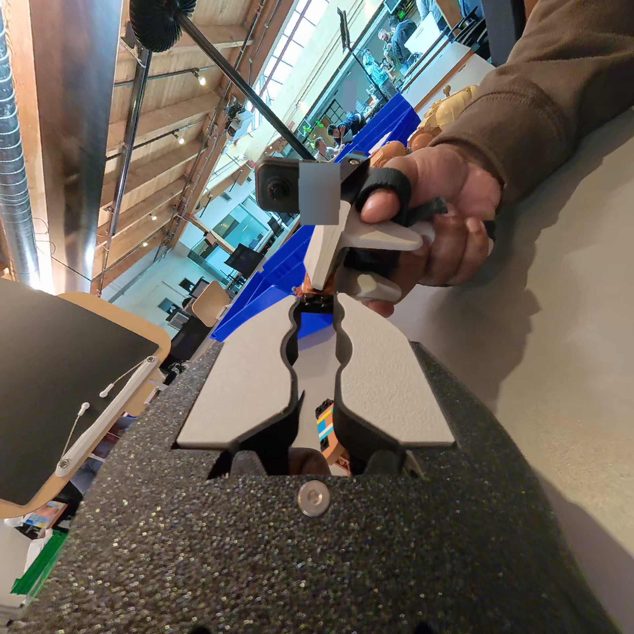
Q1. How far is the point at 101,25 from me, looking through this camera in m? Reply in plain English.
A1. From the look of it, the point at 101,25 is 1.66 m from the camera.

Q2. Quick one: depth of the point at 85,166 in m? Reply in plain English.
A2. The point at 85,166 sits 2.53 m from the camera.

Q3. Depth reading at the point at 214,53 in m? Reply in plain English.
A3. The distance between the lens and the point at 214,53 is 1.26 m.

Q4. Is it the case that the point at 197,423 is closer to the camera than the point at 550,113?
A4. Yep.

